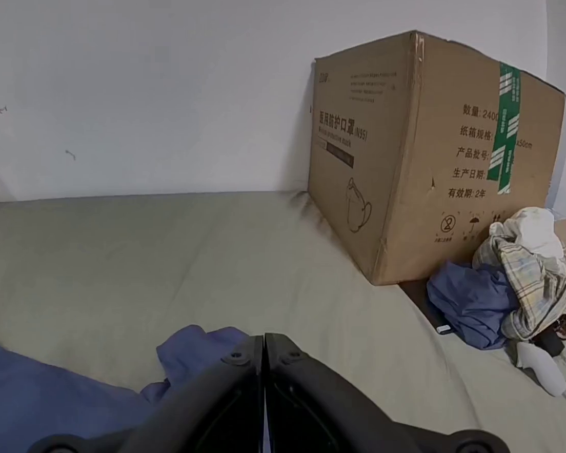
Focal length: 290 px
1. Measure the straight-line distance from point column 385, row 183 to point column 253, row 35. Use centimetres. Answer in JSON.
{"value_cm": 71}
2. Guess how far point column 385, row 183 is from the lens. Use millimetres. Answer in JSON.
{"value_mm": 540}
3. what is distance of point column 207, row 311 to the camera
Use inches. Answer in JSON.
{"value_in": 19}
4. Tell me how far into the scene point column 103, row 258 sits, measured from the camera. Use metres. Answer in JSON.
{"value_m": 0.60}
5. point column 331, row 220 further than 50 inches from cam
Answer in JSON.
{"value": false}
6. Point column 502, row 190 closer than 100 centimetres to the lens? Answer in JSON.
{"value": true}
